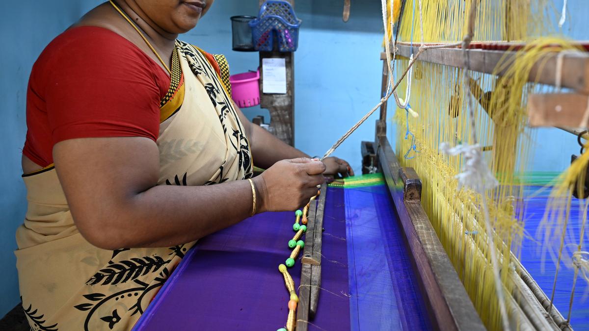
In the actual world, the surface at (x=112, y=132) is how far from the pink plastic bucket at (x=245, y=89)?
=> 107.3 cm.
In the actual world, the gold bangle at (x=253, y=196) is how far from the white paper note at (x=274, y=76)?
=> 93.2 cm.
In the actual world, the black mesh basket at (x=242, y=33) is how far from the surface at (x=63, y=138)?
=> 109.2 cm.
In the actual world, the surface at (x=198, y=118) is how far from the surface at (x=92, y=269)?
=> 34.5 cm.
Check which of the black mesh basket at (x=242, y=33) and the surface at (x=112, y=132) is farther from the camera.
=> The black mesh basket at (x=242, y=33).
